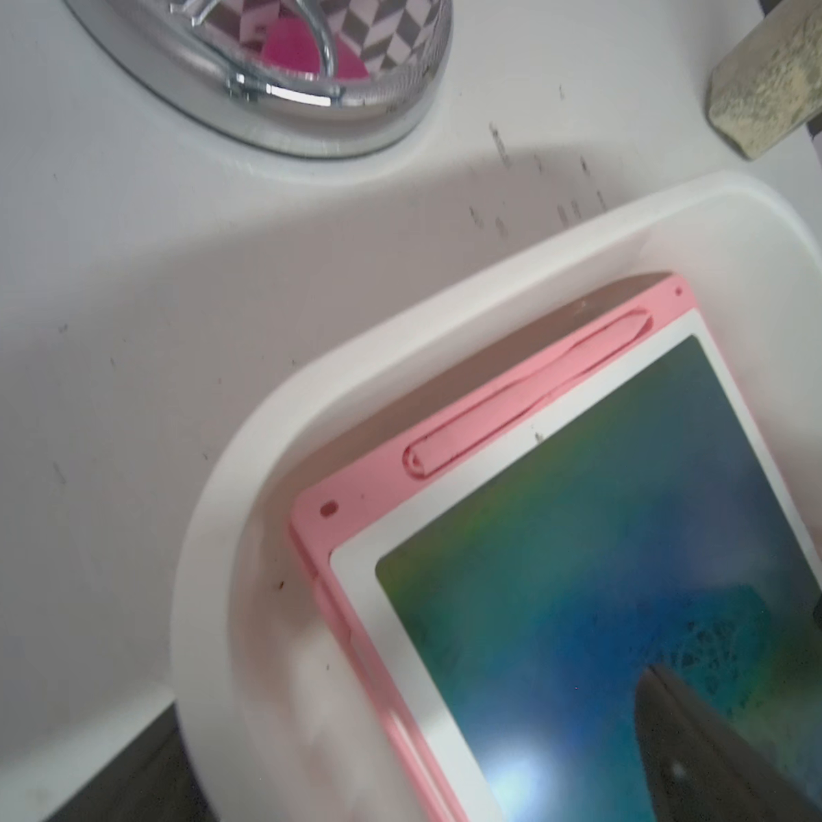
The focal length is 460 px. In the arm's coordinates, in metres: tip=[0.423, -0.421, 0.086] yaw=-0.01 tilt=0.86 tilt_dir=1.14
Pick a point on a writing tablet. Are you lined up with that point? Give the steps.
Writing tablet: at (558, 568)
Where the gripper would land if lowered straight down: (315, 650)
Error right in the picture ≈ 0.061 m
Error up in the picture ≈ 0.025 m
Picture right, in the arm's axes = (cos(yaw), sin(yaw)) = (cos(-0.01), sin(-0.01)) = (1.000, -0.010)
Picture up, in the arm's axes = (-sin(yaw), cos(yaw)) = (0.010, 1.000)
Move = error right * picture right + error up * picture up = 0.061 * (1.000, -0.010) + 0.025 * (0.010, 1.000) = (0.061, 0.024) m
Goal = tip + move = (0.423, -0.421) + (0.061, 0.024) = (0.484, -0.397) m
Distance to move = sqrt(0.061^2 + 0.024^2) = 0.066 m
Lined up (within 0.02 m)? 0.066 >= 0.02, so no
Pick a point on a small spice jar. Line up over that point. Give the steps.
Small spice jar: at (801, 70)
Where the gripper would land if lowered straight down: (315, 650)
Error right in the picture ≈ 0.267 m
Error up in the picture ≈ 0.306 m
Picture right, in the arm's axes = (cos(yaw), sin(yaw)) = (cos(-0.01), sin(-0.01)) = (1.000, -0.010)
Picture up, in the arm's axes = (-sin(yaw), cos(yaw)) = (0.010, 1.000)
Move = error right * picture right + error up * picture up = 0.267 * (1.000, -0.010) + 0.306 * (0.010, 1.000) = (0.270, 0.303) m
Goal = tip + move = (0.423, -0.421) + (0.270, 0.303) = (0.693, -0.118) m
Distance to move = sqrt(0.270^2 + 0.303^2) = 0.406 m
Lined up before moving (within 0.02 m)? 0.406 >= 0.02, so no
